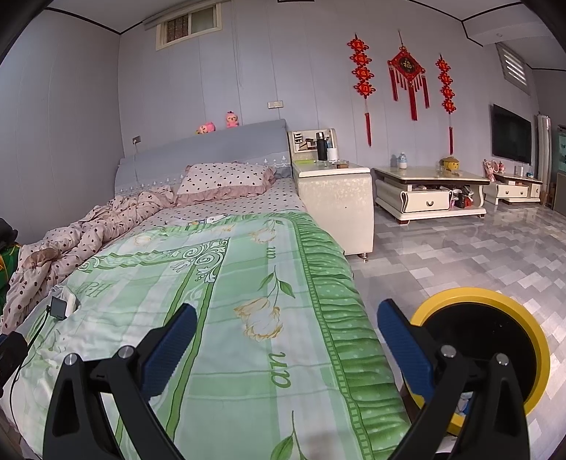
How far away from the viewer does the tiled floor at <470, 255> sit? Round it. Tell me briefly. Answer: About 4 feet.
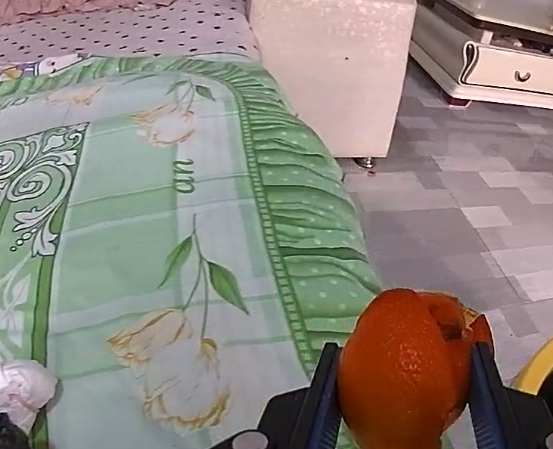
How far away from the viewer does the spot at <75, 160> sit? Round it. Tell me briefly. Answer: About 2 feet.
